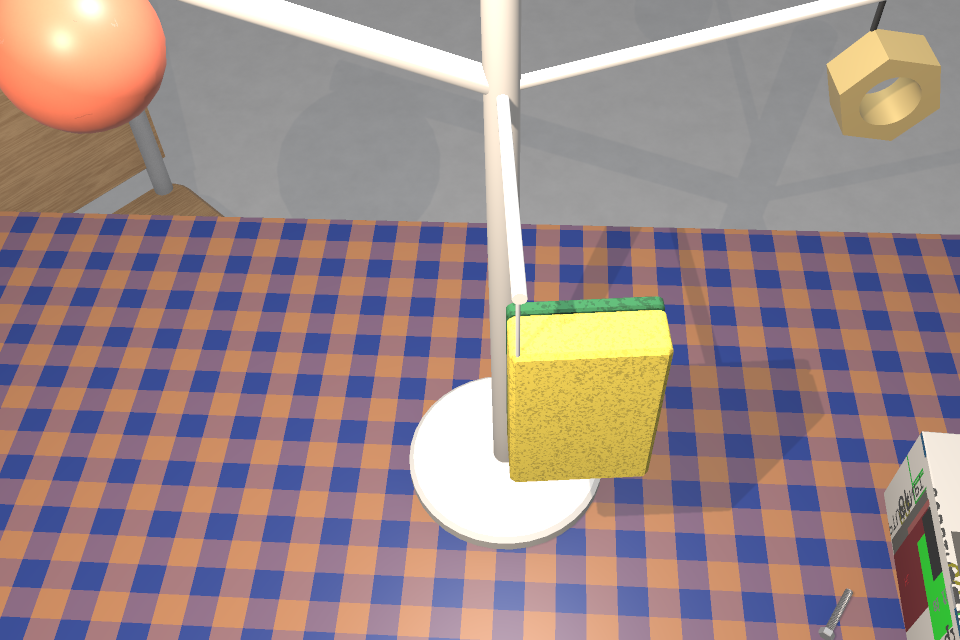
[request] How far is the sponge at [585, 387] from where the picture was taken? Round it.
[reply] 15 inches
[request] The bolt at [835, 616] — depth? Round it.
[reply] 22 inches
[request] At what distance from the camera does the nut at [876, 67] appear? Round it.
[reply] 15 inches
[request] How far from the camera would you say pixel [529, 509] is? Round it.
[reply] 24 inches
